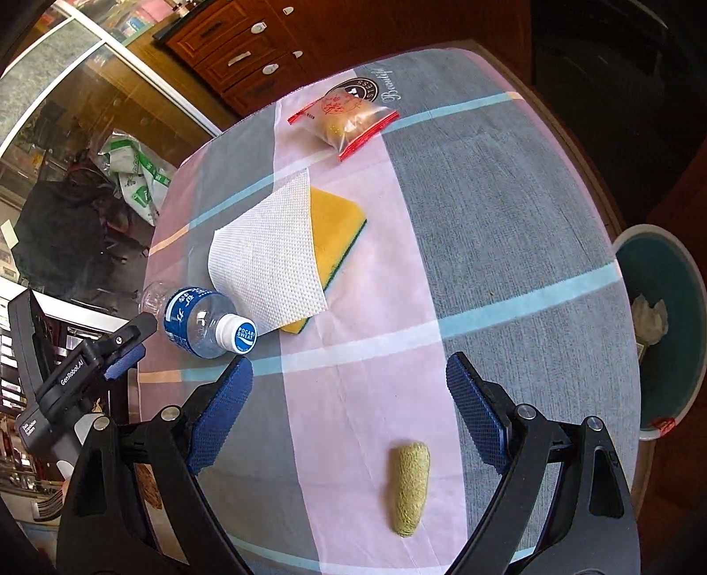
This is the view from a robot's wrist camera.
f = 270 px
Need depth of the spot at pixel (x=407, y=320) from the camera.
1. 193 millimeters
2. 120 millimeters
1. 193 millimeters

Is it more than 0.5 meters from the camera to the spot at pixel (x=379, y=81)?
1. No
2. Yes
1. No

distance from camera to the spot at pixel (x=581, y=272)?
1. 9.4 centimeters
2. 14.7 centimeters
2. 14.7 centimeters

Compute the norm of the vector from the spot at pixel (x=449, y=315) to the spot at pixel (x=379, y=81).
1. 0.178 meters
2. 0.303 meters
2. 0.303 meters

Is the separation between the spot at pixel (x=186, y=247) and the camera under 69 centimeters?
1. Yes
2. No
1. Yes

